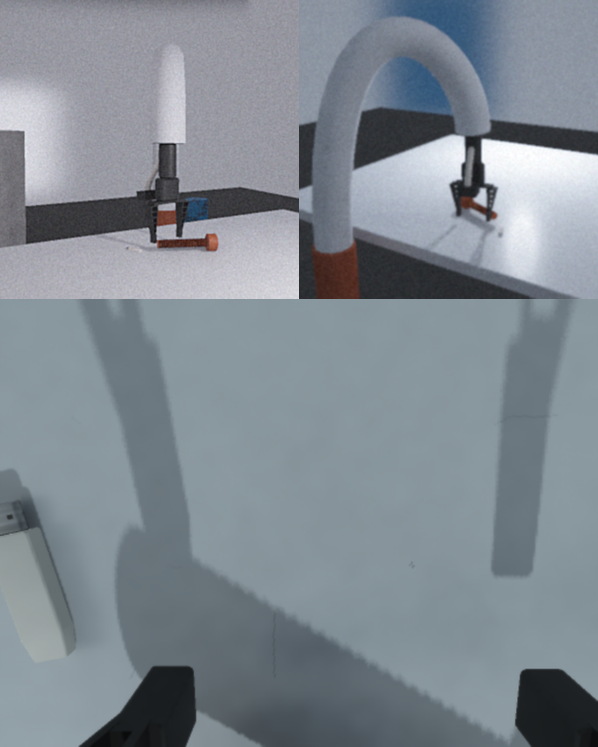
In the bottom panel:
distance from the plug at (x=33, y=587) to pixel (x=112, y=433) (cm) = 4.0
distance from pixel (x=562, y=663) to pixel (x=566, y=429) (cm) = 5.6
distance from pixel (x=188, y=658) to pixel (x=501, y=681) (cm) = 7.8
